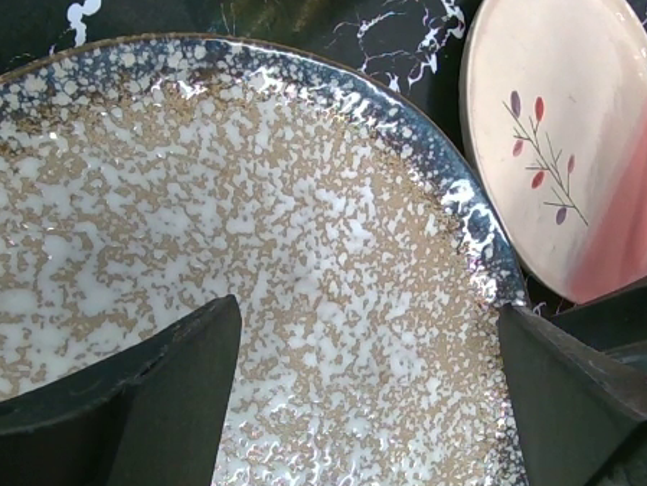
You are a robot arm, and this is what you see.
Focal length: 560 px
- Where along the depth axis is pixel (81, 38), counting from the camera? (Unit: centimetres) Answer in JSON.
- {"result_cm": 19.7}
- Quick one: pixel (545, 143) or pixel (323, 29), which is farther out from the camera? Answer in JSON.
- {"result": "pixel (545, 143)"}
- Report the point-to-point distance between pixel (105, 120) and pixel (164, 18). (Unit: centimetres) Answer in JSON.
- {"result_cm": 5.2}
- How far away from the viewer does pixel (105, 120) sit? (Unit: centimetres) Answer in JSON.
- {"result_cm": 18.7}
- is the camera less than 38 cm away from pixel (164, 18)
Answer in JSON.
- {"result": true}
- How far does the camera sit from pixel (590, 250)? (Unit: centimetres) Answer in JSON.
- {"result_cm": 31.7}
